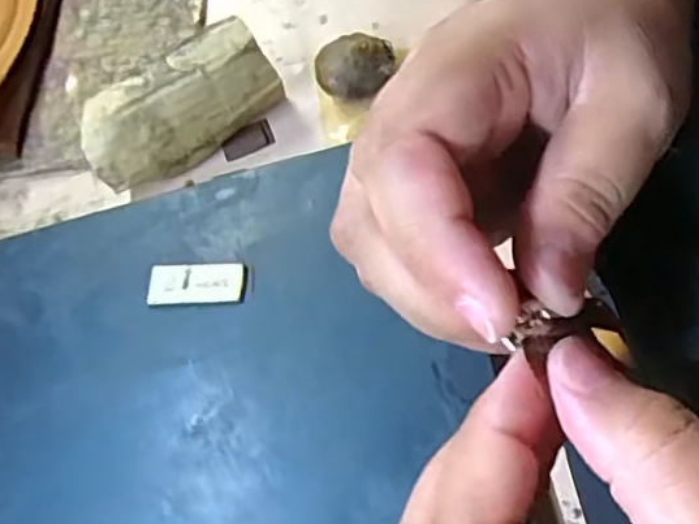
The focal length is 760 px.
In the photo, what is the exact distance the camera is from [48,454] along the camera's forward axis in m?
0.410

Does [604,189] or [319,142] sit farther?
[319,142]

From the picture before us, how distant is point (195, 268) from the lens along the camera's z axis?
0.429 meters

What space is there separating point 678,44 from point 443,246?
0.329ft

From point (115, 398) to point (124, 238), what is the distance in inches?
3.36

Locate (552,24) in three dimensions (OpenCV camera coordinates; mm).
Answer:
(49, -58, 172)

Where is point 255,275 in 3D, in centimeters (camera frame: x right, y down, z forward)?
(-4.5, 0.5, 42.2)

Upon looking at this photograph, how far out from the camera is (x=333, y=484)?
366 millimetres

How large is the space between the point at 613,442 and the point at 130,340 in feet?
1.061

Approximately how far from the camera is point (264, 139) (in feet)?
1.567

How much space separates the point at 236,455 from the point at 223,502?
0.020 metres

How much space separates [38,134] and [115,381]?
0.605ft

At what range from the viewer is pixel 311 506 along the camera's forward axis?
1.203 feet

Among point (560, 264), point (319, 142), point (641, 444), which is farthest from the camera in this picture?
point (319, 142)

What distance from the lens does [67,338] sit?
0.433 metres

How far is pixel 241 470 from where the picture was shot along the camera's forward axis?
38.4cm

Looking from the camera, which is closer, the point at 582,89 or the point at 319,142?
the point at 582,89

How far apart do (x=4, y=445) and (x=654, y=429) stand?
356mm

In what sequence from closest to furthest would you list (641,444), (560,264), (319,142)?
(641,444) → (560,264) → (319,142)

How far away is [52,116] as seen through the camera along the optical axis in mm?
517

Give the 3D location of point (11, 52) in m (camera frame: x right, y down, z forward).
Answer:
(-0.204, -0.134, 0.519)

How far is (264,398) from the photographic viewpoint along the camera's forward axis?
395 millimetres
